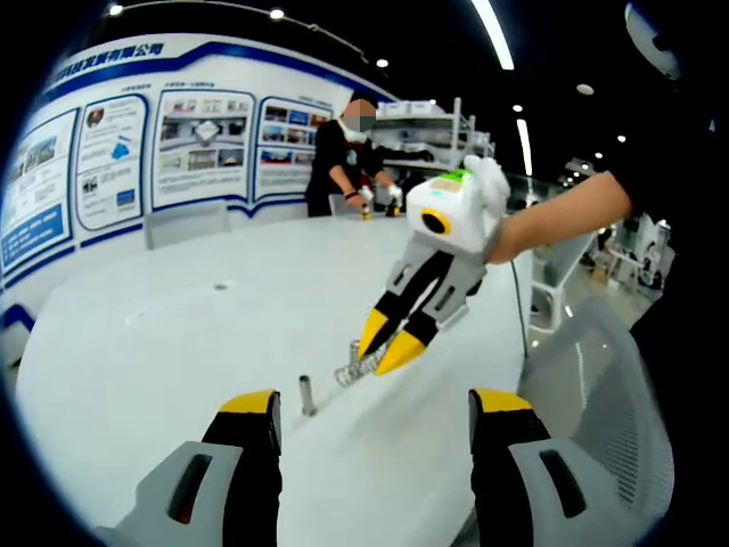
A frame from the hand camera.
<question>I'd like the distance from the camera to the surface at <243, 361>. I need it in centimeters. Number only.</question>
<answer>29.6</answer>
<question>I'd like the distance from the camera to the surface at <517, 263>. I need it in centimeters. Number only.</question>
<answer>91.7</answer>
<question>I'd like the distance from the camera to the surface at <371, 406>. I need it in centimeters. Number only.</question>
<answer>26.1</answer>
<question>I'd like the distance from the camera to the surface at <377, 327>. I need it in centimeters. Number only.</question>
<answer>21.3</answer>
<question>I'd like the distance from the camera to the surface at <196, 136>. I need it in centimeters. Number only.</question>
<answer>137.0</answer>
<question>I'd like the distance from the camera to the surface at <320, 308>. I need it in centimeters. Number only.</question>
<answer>45.9</answer>
